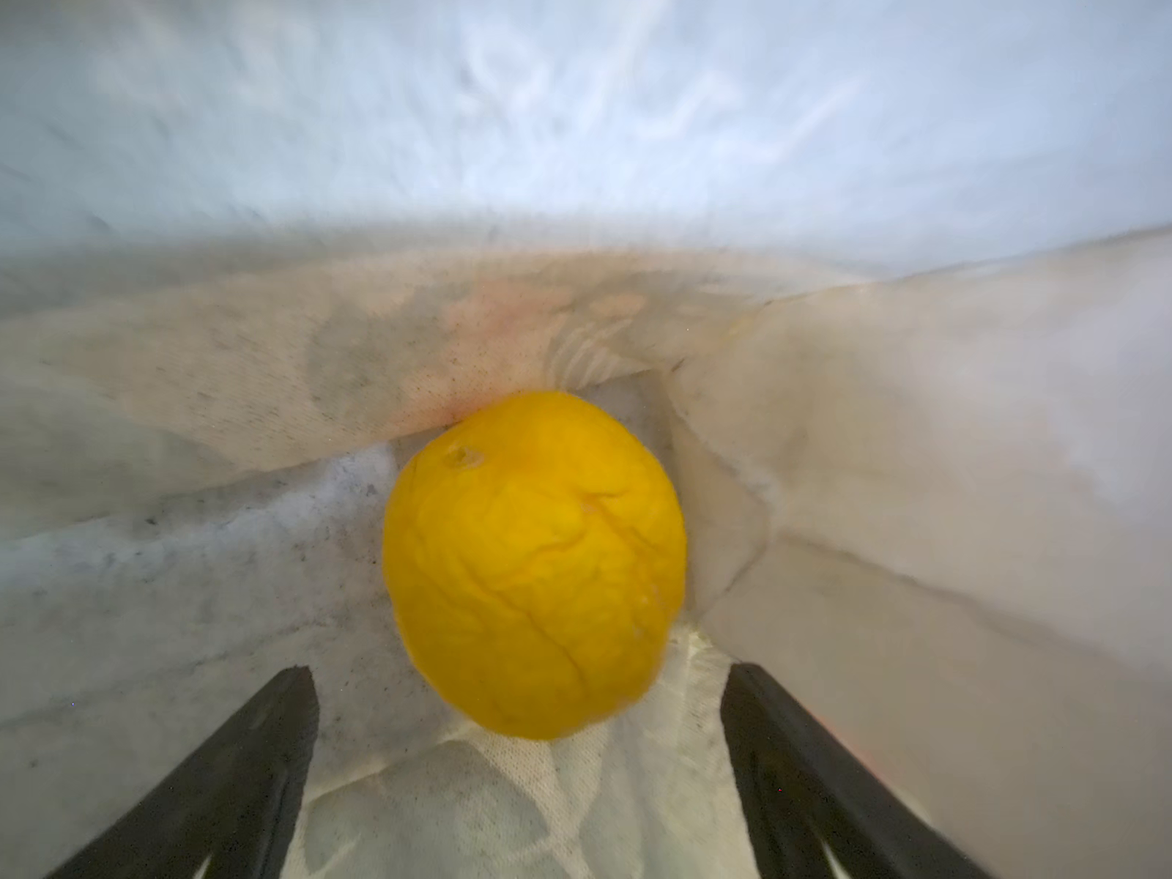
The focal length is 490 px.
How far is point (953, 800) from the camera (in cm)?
9.7
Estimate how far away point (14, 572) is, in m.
0.12
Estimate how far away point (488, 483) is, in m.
0.10
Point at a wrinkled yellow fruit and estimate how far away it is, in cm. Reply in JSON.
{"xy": [534, 520], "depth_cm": 9.4}
